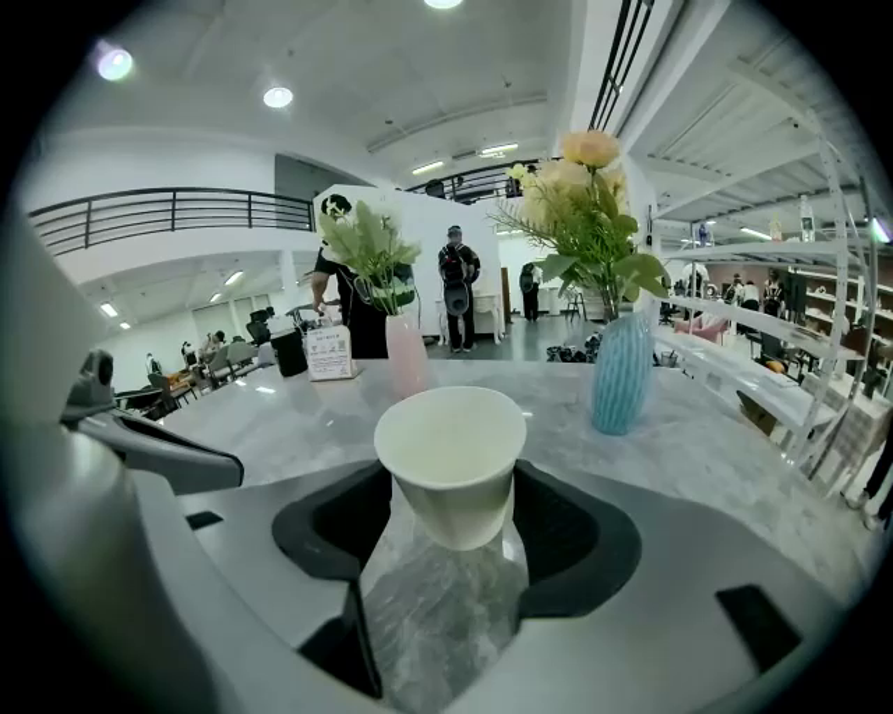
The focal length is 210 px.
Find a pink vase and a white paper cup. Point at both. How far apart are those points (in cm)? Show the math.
Pink vase: pixel (408, 356), depth ~ 28.7 cm
White paper cup: pixel (456, 497), depth ~ 6.6 cm
Gap in the image plane ~ 8.3 cm
Depth gap = 28.7 - 6.6 = 22.1 cm
Distance = sqrt(gap in the image plane**2 + depth gap**2) = sqrt(8.3**2 + 22.1**2) = 23.6 cm
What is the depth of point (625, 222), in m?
0.128
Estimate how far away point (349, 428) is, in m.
0.255
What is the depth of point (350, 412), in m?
0.297
